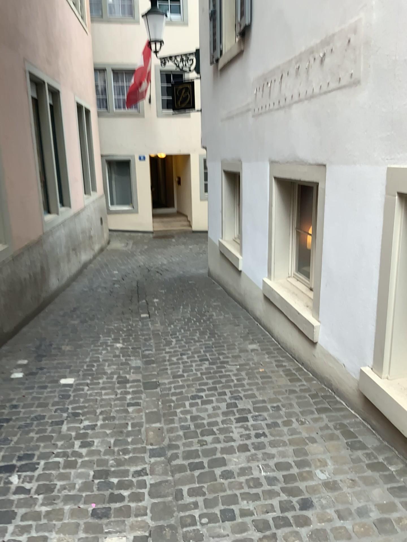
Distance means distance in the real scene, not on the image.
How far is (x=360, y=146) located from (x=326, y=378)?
1.64 m

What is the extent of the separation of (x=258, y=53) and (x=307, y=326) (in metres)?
2.75

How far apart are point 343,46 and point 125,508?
2.79m

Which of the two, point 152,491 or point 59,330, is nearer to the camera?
point 152,491

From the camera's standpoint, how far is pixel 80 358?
13.2 ft

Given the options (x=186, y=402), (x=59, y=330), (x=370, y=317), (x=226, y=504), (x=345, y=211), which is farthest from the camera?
(x=59, y=330)

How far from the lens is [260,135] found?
4.48m

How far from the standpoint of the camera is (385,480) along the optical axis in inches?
85.6

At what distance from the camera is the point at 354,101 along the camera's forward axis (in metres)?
2.64

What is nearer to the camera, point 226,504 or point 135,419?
point 226,504

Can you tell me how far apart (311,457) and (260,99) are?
3.34 meters

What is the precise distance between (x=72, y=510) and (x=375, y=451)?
5.11 feet

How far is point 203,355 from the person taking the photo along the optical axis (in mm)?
3984

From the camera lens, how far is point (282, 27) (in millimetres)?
3773

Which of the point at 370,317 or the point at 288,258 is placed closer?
the point at 370,317

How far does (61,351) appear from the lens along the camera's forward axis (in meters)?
4.19

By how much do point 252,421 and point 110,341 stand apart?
6.85 ft

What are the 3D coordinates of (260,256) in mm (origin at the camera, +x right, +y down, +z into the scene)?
(584, -89, 4539)

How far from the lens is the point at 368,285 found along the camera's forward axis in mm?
2594

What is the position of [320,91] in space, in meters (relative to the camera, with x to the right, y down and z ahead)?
(0.81, -1.20, 3.10)

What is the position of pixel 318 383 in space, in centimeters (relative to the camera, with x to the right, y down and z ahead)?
(84, 86, 328)

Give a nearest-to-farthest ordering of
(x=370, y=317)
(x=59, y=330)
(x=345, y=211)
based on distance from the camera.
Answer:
(x=370, y=317) < (x=345, y=211) < (x=59, y=330)

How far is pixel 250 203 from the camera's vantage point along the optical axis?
4785 millimetres
